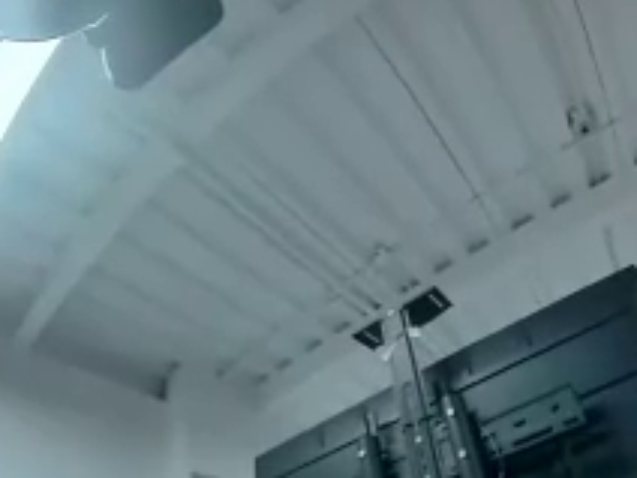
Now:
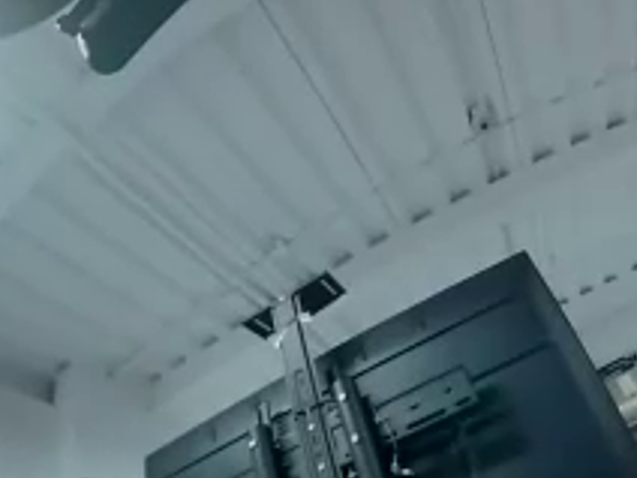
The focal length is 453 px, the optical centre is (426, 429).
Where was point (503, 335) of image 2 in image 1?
[610, 353]
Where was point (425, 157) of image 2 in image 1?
[524, 164]
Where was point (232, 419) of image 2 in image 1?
[340, 426]
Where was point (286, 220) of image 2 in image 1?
[389, 229]
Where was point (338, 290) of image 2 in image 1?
[444, 303]
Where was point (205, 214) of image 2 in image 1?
[311, 225]
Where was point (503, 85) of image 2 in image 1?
[602, 88]
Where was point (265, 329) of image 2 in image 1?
[374, 340]
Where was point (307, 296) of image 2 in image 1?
[415, 309]
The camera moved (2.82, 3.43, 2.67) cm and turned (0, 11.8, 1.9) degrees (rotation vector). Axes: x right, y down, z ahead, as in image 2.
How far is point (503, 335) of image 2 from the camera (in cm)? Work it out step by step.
In image 1: (610, 353)
Lens distortion: too large to triangulate
Estimated depth ≈ 107.7 cm
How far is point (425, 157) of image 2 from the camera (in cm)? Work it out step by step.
In image 1: (524, 164)
Lens distortion: too large to triangulate
Estimated depth ≈ 236.4 cm
